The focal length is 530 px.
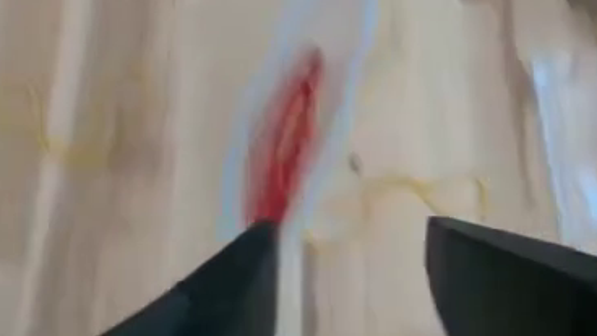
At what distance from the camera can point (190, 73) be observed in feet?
1.257

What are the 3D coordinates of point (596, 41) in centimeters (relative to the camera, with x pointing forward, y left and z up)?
(44.6, -25.8, 11.0)

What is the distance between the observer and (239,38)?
15.56 inches

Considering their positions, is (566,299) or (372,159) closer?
(566,299)

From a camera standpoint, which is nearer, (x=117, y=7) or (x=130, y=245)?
(x=130, y=245)

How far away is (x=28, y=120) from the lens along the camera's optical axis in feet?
1.170

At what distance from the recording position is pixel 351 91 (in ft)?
1.312

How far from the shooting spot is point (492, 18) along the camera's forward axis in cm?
43.5

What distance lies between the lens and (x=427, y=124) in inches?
15.90

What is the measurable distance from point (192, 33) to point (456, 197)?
0.233 meters

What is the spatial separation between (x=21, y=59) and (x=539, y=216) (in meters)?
0.397

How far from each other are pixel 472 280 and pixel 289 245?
0.938ft

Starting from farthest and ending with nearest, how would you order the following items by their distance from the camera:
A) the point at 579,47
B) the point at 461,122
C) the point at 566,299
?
the point at 579,47
the point at 461,122
the point at 566,299

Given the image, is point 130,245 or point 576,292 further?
point 130,245

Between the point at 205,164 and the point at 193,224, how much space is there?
4.2cm

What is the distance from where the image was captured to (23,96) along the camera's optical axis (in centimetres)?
36.0

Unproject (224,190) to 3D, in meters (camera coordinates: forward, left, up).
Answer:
(0.368, 0.051, -0.015)

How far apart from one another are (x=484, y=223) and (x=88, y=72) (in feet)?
1.014

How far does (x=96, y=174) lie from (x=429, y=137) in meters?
0.243

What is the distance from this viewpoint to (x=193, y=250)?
35.5 cm

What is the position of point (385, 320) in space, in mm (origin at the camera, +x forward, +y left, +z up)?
(365, -60, -105)

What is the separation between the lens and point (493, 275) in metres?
0.081

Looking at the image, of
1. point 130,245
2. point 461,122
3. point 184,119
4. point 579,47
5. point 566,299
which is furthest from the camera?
point 579,47
